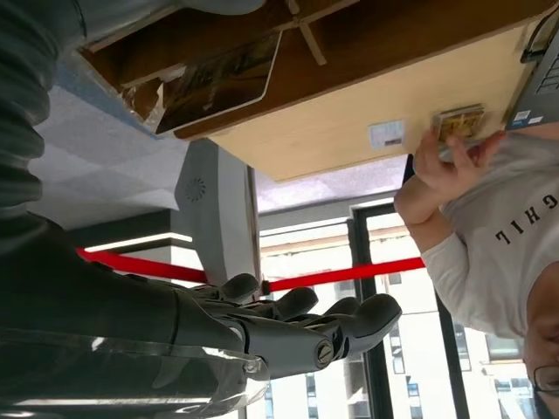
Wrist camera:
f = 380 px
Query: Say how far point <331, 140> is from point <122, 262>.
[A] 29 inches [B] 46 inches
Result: [A]
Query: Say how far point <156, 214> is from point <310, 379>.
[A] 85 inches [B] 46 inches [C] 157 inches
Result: [A]
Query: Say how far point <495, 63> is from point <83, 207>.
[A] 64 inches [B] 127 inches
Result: [B]
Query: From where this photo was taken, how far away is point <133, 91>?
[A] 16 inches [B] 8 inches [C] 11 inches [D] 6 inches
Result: [B]
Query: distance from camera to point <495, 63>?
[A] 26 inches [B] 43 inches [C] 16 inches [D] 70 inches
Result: [C]
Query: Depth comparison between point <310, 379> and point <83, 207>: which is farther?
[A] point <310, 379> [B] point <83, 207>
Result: [A]
